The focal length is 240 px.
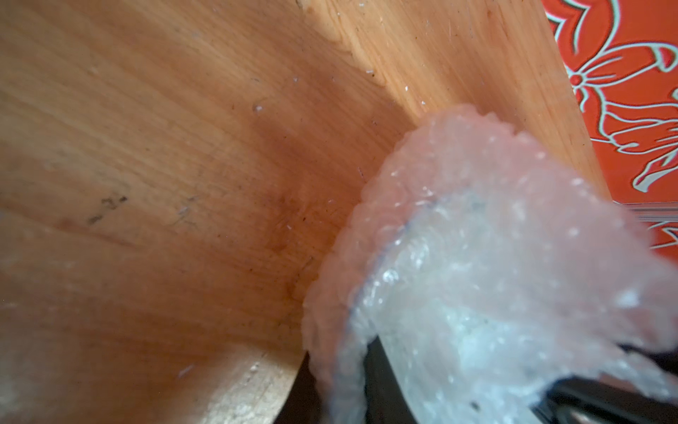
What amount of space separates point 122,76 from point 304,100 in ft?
0.222

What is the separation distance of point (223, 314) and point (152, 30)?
10.1cm

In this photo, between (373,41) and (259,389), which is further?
(373,41)

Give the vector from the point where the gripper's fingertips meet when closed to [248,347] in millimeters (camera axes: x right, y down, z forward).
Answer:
(-38, 4, 2)

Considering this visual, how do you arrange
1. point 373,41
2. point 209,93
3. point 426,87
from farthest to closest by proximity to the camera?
point 426,87 → point 373,41 → point 209,93

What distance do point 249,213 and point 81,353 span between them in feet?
0.204

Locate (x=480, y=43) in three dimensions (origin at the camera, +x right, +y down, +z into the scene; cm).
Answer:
(13.4, -14.7, 22.8)

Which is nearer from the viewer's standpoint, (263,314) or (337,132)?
(263,314)

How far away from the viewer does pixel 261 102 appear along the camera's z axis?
105 mm

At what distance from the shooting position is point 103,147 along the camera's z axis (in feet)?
0.248

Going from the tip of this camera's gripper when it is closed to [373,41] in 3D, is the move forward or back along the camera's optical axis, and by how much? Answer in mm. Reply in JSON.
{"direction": "forward", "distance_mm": 50}

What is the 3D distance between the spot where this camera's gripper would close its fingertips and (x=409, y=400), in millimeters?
44

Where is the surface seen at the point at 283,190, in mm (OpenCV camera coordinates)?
(-26, -7, 109)

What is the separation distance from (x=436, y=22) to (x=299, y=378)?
0.232 m

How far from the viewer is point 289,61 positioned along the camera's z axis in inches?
4.46

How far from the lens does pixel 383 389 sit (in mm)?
64

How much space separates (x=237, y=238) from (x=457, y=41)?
0.228 m

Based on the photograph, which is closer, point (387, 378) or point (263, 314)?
point (387, 378)

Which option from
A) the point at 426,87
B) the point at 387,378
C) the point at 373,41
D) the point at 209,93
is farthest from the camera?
the point at 426,87

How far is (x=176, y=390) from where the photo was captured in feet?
0.273

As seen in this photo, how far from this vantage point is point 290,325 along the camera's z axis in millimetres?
108

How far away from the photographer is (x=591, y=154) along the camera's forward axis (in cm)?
50.3

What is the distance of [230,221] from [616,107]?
2.249 feet

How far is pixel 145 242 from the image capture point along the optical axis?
0.264 feet

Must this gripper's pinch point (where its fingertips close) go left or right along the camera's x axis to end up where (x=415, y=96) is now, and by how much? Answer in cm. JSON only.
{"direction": "right", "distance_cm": 5.3}

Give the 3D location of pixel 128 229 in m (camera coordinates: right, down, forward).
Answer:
(-0.070, 0.007, 0.078)

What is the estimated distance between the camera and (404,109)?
159 millimetres
